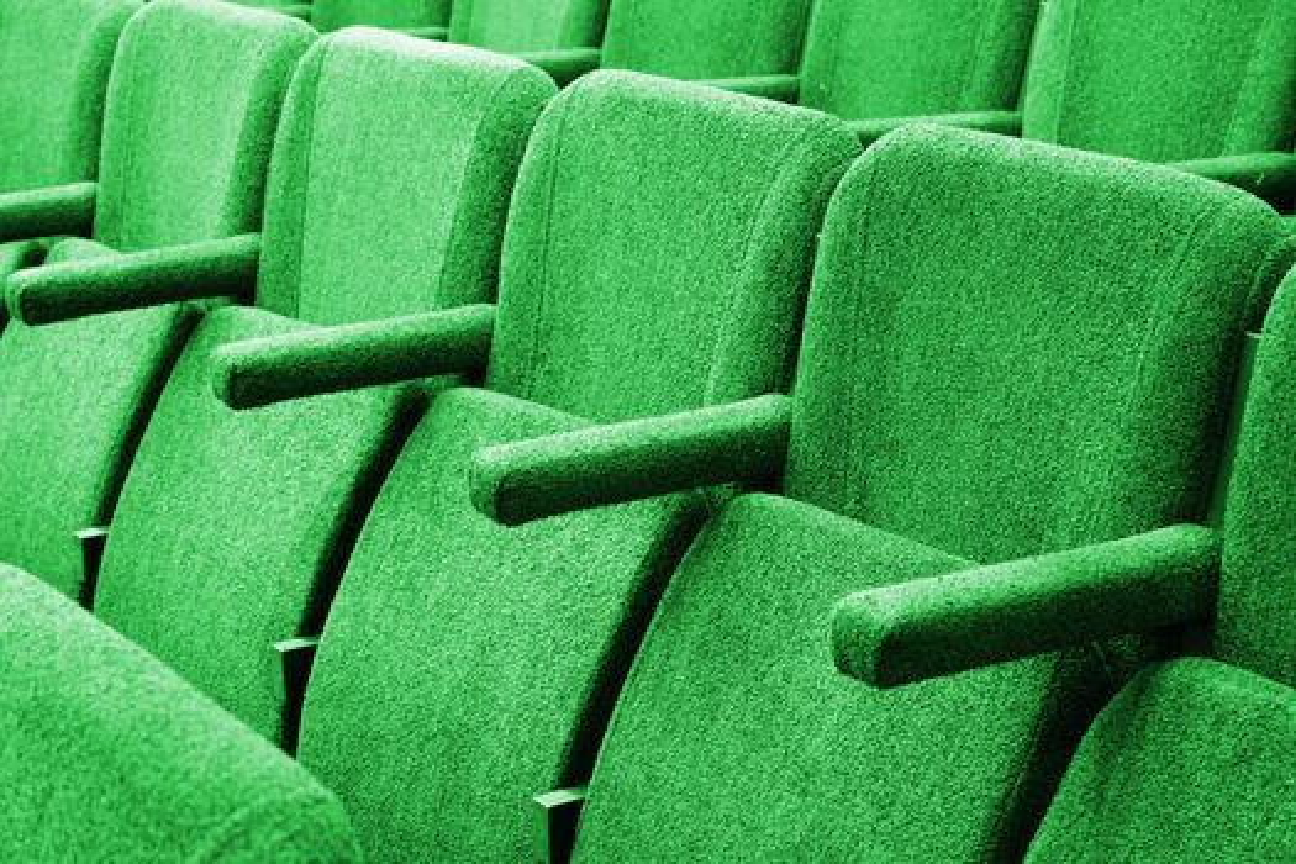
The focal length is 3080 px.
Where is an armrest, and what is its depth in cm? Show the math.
Position in the image: (1025, 606)
Opposite edges: (833, 650), (1218, 566)
Apparent size = √((1218 − 833)² + (650 − 566)²) = 394 px
True size ≈ 34.9 cm
Distance = focal length × true size / apparent size = 3080 × 34.9 / 394 = 272.8 cm
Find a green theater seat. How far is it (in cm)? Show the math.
Position in the image: (319, 262)
Opposite edges: (176, 667), (448, 45)
Apparent size = √((448 − 176)² + (667 − 45)²) = 679 px
True size ≈ 81.7 cm
Distance = focal length × true size / apparent size = 3080 × 81.7 / 679 = 370.6 cm
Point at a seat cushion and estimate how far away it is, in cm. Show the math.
Position in the image: (243, 524)
Opposite edges: (188, 677), (297, 327)
Apparent size = √((297 − 188)² + (677 − 327)²) = 367 px
True size ≈ 43.5 cm
Distance = focal length × true size / apparent size = 3080 × 43.5 / 367 = 365.1 cm
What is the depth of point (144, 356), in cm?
401.1
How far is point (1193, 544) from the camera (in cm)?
276.0
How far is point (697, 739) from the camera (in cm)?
303.5
